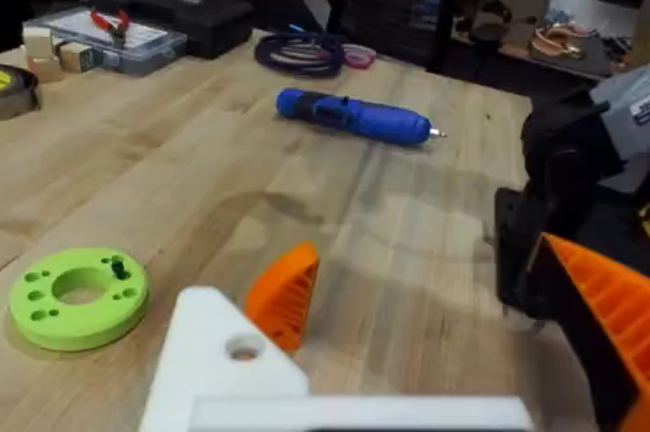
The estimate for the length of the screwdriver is 24.7 centimetres.
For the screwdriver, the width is 4.3 centimetres.
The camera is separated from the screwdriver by 61.1 centimetres.
